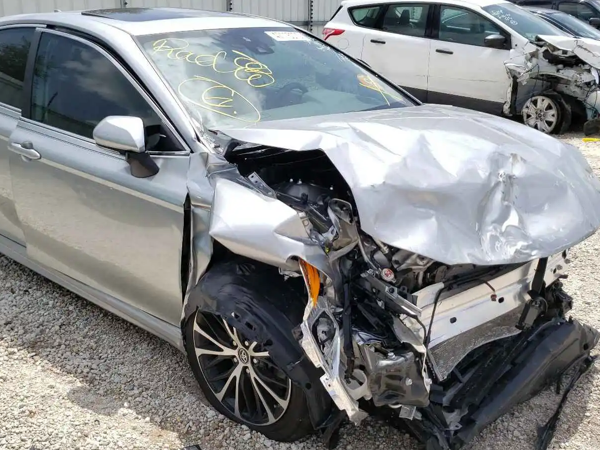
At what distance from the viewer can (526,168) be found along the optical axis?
2542 millimetres

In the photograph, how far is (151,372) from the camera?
3.12 meters

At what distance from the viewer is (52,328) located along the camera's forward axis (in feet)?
11.5

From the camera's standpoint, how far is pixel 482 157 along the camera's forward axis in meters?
2.50

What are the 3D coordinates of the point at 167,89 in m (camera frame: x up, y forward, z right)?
(0.63, 2.85, -0.61)

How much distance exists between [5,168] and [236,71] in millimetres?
1437

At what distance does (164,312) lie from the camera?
2854 mm

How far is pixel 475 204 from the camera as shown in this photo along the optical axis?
230 cm

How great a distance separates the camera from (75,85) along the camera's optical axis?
320 cm

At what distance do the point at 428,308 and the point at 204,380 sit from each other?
1.06 metres

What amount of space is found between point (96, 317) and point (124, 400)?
867 millimetres

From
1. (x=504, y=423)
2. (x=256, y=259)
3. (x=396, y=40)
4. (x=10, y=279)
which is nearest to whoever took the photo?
(x=256, y=259)

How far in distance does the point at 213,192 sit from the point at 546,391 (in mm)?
1843

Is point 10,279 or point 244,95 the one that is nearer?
point 244,95

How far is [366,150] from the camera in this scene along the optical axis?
2377 millimetres

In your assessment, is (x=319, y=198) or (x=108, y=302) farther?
(x=108, y=302)

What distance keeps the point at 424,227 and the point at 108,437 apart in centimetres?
161

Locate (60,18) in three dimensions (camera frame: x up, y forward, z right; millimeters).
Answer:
(1170, 3470, -1357)

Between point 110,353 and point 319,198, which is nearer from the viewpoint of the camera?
point 319,198

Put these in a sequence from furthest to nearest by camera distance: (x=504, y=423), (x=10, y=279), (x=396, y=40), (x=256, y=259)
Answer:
(x=396, y=40) → (x=10, y=279) → (x=504, y=423) → (x=256, y=259)

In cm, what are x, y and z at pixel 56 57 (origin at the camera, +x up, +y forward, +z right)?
(91, 333, -132)

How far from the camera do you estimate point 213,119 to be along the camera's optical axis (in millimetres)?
2822

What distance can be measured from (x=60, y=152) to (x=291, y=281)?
146cm
